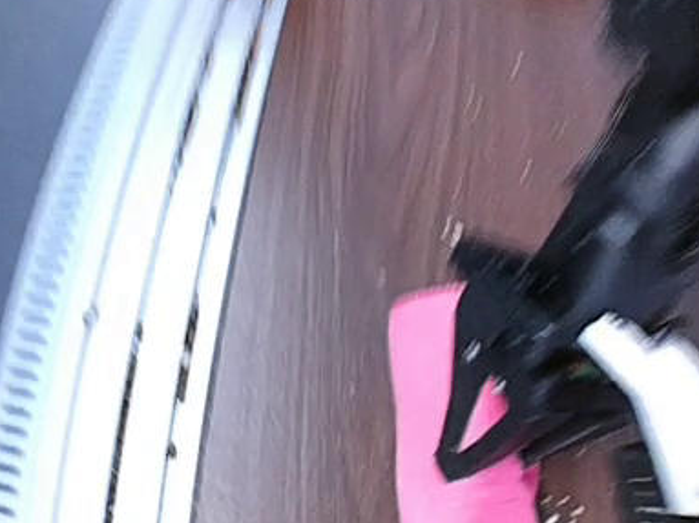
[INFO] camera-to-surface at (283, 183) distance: 366 millimeters
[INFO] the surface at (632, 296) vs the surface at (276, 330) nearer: the surface at (632, 296)
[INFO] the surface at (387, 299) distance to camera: 338 millimeters
